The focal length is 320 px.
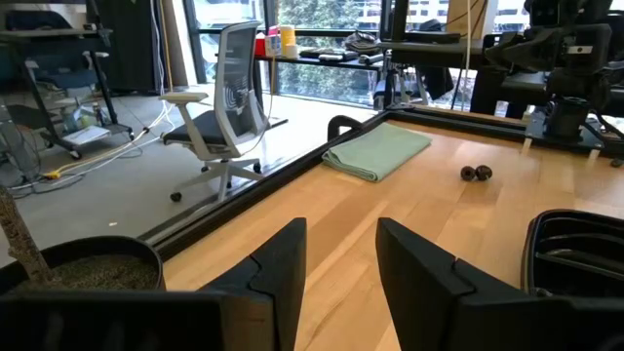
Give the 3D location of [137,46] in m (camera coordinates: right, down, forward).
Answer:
(-2.040, -1.526, 3.606)

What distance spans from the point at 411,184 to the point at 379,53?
194.9 centimetres

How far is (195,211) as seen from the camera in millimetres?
2016

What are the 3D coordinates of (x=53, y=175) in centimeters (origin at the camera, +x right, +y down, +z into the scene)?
(-205.4, -2.8, 244.9)

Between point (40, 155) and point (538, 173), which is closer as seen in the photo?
point (538, 173)

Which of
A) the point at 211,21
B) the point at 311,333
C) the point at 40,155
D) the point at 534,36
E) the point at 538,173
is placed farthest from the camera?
the point at 211,21

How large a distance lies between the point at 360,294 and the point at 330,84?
11.879 ft

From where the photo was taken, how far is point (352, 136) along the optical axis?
0.666 m

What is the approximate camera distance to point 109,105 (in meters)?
3.251

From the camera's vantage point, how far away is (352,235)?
1.312ft

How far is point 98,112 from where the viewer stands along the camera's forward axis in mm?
3322

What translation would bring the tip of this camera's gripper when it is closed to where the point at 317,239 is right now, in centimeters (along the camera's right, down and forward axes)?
(-0.7, 5.7, 28.5)

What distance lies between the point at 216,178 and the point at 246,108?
0.705 metres

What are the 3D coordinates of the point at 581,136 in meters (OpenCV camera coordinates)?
(0.527, -0.082, 0.617)

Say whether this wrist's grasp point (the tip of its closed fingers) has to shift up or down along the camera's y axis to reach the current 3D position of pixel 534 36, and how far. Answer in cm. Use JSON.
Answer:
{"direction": "up", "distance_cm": 24.0}

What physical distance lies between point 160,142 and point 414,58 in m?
2.693

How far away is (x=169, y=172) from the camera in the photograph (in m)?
2.500

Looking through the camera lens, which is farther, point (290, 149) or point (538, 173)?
point (290, 149)

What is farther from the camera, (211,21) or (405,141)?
(211,21)

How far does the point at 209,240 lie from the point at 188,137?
5.128 ft

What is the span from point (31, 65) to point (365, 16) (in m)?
3.172

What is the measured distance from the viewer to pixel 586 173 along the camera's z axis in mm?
542

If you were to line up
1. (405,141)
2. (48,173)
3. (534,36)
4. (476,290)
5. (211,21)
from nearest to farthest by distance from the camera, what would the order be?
(476,290) → (534,36) → (405,141) → (48,173) → (211,21)

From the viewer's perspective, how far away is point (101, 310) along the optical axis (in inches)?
1.38

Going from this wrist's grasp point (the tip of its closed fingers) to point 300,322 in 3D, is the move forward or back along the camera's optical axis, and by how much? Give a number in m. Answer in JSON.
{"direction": "forward", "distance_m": 0.179}

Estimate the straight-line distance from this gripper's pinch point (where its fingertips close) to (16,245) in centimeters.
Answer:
18.4

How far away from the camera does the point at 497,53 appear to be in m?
0.499
